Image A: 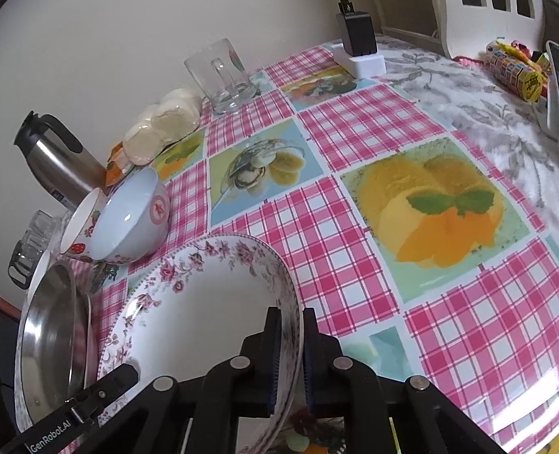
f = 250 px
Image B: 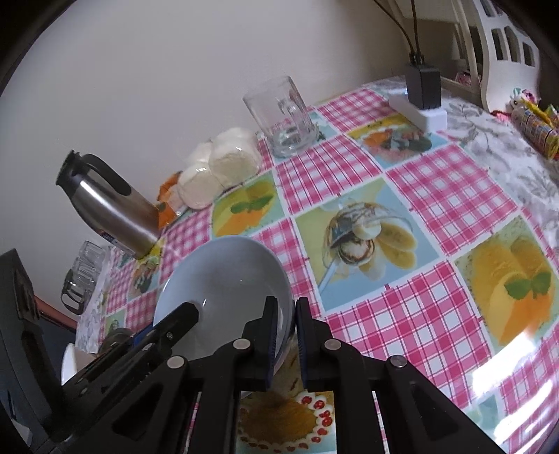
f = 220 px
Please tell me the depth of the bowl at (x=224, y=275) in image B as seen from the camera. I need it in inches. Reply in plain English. Maybe 6.6 inches.
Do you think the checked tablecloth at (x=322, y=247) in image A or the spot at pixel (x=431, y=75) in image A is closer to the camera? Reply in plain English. Closer: the checked tablecloth at (x=322, y=247) in image A
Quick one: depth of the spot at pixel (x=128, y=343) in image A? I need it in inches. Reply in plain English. The camera is 6.6 inches from the spot at pixel (x=128, y=343) in image A.
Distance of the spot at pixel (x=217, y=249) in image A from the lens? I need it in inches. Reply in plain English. That's 6.9 inches.
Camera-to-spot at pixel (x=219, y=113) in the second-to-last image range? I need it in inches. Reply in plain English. Close to 15.6 inches.
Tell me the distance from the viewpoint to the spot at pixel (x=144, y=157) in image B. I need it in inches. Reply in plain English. Looks like 16.9 inches.
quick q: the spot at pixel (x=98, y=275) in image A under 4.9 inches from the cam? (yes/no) no
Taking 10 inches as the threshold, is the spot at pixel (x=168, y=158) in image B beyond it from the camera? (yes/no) yes
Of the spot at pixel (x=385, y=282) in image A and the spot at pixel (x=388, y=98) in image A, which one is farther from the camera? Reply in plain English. The spot at pixel (x=388, y=98) in image A sits farther back.
